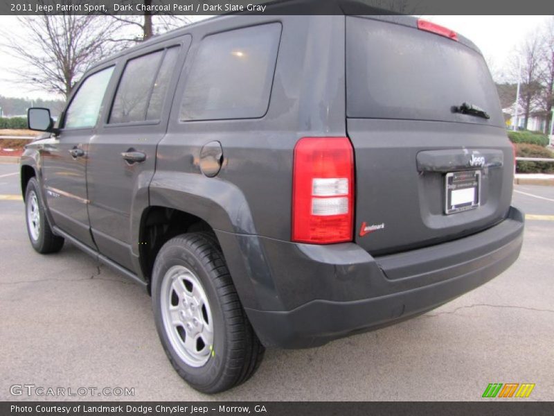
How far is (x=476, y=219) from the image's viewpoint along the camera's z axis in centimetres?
231

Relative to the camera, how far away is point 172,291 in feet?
8.02

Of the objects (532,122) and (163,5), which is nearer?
(163,5)

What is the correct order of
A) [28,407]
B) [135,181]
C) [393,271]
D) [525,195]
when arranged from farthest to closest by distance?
1. [525,195]
2. [135,181]
3. [28,407]
4. [393,271]

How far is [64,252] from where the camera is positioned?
4.63 metres

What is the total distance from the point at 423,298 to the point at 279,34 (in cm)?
135

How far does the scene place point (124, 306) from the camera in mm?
3277

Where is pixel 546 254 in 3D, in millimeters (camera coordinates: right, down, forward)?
(3149, 546, 4934)

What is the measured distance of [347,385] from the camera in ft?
7.73

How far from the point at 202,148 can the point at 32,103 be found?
26.1 metres

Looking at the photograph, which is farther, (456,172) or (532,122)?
(532,122)

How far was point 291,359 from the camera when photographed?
8.54 ft

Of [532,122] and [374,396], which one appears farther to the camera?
[532,122]

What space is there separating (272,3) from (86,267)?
3.24m

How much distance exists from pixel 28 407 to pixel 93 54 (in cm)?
1484

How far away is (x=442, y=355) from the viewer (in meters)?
2.68

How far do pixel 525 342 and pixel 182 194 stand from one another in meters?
2.46

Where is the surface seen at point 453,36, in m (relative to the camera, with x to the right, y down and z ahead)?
(1.00, -0.98, 2.40)

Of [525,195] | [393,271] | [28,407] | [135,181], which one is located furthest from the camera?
[525,195]

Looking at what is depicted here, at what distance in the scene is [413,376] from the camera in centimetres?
244

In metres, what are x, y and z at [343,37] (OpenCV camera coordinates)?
(0.29, -0.73, 1.80)

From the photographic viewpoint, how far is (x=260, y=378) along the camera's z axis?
7.89 feet

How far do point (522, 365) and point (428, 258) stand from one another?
124 cm
